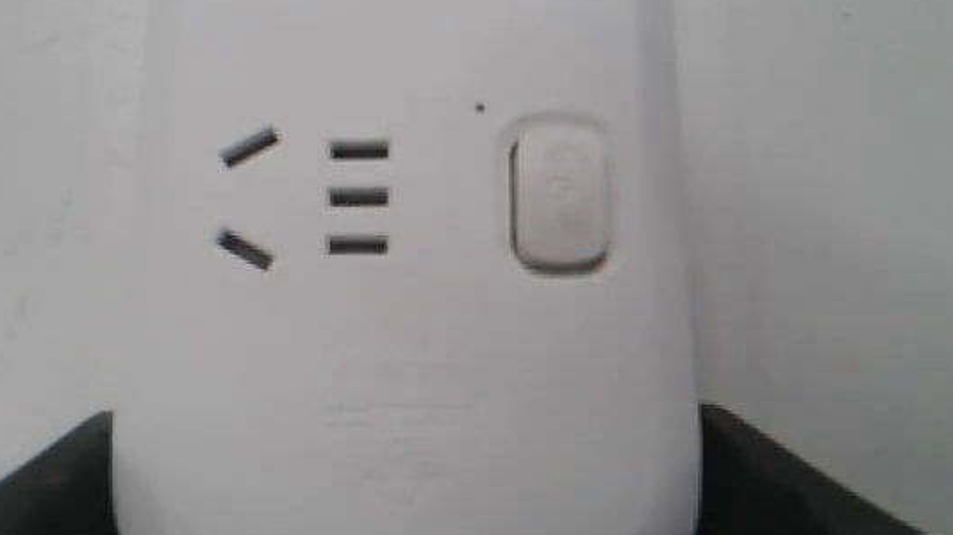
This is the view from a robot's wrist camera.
To grasp the switch near x=559, y=189, the gripper must open about twelve millimetres.
Measured along its longest side, the switch near x=559, y=189 is about nineteen millimetres.
From where the picture was taken, the power strip near x=409, y=403 is about one hundred five millimetres away.
